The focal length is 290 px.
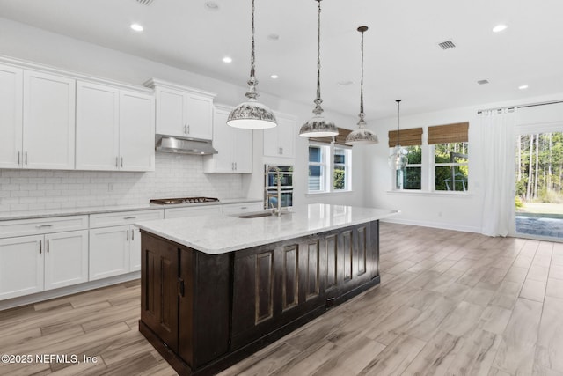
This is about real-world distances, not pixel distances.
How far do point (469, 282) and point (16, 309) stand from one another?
16.5ft

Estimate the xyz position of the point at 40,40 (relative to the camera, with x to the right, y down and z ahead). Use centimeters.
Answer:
(-281, -171, 339)

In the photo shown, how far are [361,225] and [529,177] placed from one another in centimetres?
534

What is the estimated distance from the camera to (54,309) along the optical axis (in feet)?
9.46

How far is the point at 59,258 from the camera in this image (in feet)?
10.1

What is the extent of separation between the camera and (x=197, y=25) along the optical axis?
329cm

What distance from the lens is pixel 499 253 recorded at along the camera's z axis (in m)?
5.01

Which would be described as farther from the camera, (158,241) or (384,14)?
(384,14)

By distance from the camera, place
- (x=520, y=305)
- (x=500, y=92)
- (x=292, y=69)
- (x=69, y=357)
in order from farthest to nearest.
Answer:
1. (x=500, y=92)
2. (x=292, y=69)
3. (x=520, y=305)
4. (x=69, y=357)

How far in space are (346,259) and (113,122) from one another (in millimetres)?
3196

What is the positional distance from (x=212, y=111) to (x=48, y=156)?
2.19 m

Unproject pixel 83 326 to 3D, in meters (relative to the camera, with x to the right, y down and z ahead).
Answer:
(-1.74, 1.21, 2.56)

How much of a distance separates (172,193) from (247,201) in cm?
118

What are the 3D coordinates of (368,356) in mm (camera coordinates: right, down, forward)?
(634, 1229, 2131)

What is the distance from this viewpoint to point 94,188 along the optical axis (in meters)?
3.75

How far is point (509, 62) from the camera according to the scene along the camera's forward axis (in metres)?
4.26

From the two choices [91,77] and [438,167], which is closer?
[91,77]

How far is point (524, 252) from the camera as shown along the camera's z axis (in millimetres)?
5078

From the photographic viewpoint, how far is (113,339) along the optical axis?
2.34 m

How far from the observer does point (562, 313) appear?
9.27ft

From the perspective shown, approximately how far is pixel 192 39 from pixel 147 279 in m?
2.86

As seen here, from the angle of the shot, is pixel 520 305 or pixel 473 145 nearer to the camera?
pixel 520 305

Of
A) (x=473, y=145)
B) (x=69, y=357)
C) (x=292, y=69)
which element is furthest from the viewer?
(x=473, y=145)
